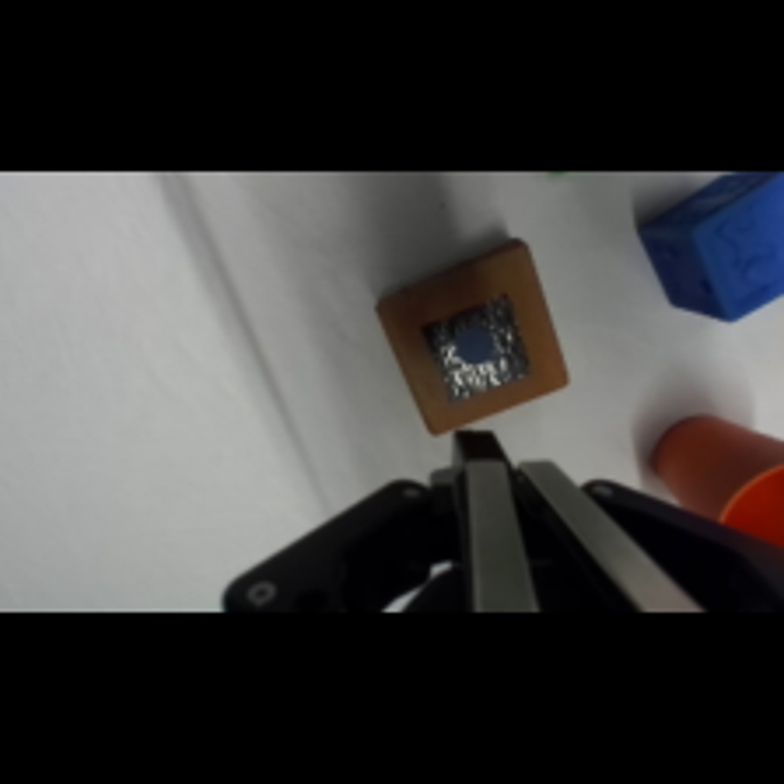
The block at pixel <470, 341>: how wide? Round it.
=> 9 cm
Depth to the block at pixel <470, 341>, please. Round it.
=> 24 cm
